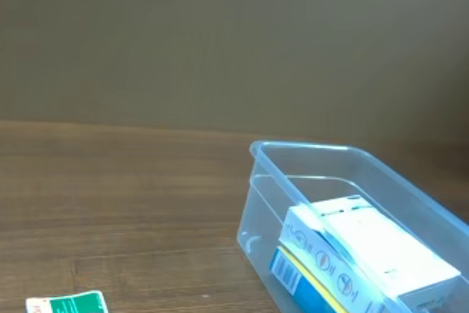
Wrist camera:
Seen from the camera, the box located at 336,231 lies at a depth of 32.2 cm.
The box located at 336,231 measures 11.9 cm across.
